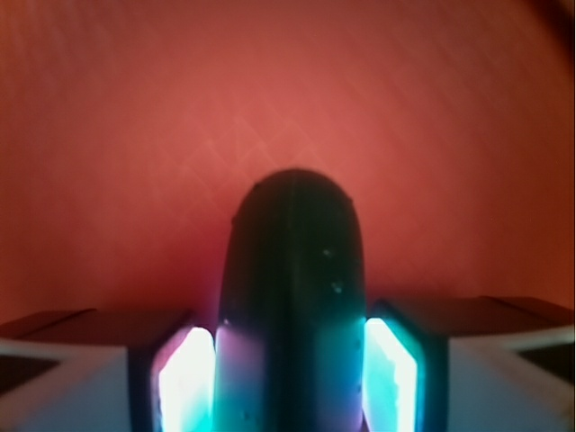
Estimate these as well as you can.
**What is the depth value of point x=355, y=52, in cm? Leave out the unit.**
7.8

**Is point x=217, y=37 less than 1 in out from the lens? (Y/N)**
N

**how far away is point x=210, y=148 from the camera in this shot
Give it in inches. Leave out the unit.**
3.1

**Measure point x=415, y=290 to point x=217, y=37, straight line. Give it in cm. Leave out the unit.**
8.7

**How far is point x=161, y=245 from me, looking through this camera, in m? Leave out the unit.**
0.077

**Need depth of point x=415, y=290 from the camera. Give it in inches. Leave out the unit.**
3.2

